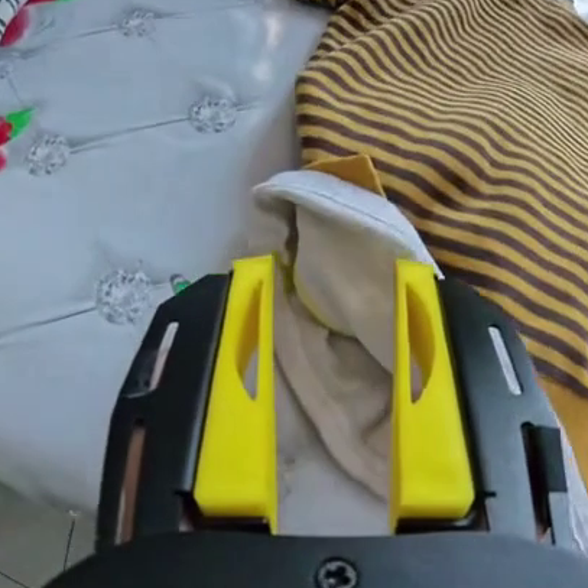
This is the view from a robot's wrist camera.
I need to know: is the white flowered bed at column 81, row 192 over 17 centimetres from the camera? Yes or no?
Yes
depth of the spot at column 91, row 159
No need to be exact.
26 centimetres
Would you say the spot at column 217, row 142 or the spot at column 176, row 406 is farther from the camera?
The spot at column 217, row 142
From where the camera sits, does the spot at column 68, row 65 lie nearer than the spot at column 25, row 441? Yes or no?
No
How much greater is the camera distance to the spot at column 98, row 6 than to the spot at column 52, row 142? No need to be exact.
4 centimetres
